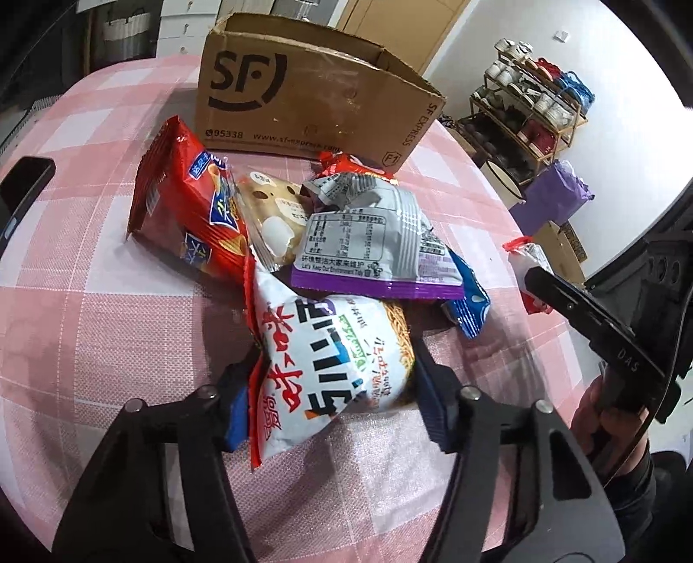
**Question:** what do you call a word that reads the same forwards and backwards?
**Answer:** it's called a palindrome.

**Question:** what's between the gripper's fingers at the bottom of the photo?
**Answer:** a white snack packet with red writing

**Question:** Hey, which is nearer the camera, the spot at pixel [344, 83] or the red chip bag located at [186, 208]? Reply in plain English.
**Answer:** Of the spot at pixel [344, 83] and the red chip bag located at [186, 208], the lower depth value goes to the red chip bag located at [186, 208].

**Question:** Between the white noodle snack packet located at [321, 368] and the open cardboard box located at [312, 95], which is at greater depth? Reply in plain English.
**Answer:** Between the white noodle snack packet located at [321, 368] and the open cardboard box located at [312, 95], the greater distance from the camera belongs to the open cardboard box.

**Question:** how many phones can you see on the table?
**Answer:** there's one phone, at the left edge.

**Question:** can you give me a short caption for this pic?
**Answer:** assorted snacks piled on a pink checked tablecloth in front of a cardboard box.

